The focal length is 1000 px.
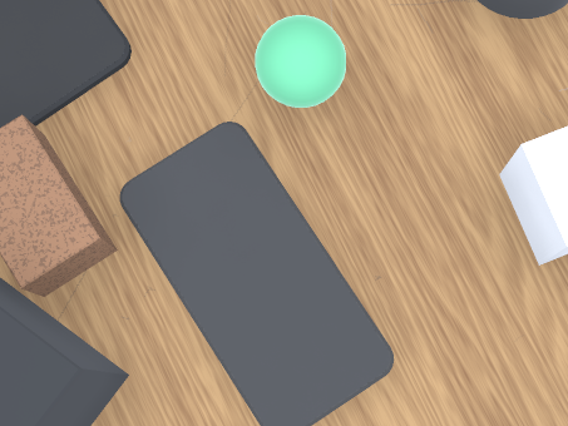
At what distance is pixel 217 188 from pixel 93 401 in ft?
0.37

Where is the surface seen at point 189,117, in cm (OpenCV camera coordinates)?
(-4.5, -4.6, 48.6)

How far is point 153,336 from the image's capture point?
467mm

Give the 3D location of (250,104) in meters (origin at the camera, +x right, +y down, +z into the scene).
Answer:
(-0.016, -0.053, 0.485)

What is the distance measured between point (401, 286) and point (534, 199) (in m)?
0.08

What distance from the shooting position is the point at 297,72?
0.45 m

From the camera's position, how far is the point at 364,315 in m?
0.46

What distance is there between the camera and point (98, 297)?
471mm

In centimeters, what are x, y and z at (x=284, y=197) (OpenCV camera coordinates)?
(0.0, -0.7, 46.7)

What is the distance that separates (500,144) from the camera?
475 mm

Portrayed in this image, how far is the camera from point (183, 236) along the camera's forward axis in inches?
18.36

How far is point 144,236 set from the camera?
1.534 ft

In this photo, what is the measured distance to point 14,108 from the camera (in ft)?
1.58

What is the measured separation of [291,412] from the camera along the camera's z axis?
17.66 inches
